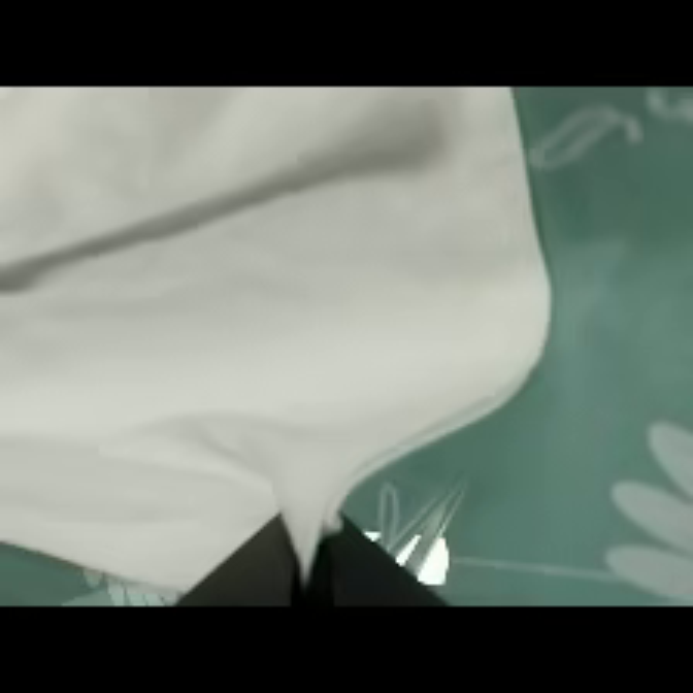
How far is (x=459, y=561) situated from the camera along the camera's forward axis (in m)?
0.267

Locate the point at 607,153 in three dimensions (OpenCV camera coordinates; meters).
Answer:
(0.079, -0.060, 0.184)

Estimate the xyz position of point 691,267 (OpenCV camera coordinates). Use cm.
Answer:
(10.1, -3.0, 18.3)

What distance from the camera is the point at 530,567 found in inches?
9.84

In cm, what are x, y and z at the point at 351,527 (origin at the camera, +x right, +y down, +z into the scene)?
(1.2, 3.5, 17.6)

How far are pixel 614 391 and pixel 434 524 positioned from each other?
88 mm

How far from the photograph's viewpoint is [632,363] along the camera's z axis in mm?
203

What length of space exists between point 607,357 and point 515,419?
3.8 cm

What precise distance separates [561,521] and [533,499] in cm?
1.1

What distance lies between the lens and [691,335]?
0.625 feet

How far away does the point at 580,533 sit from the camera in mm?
234

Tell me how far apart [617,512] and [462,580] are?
6.9cm

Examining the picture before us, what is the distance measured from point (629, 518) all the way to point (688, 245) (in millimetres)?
87

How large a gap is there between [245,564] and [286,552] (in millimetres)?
12

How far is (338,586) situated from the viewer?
14.8 cm

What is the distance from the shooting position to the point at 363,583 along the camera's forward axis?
0.463 feet

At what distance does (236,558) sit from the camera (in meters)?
0.153

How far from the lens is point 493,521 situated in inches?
9.96
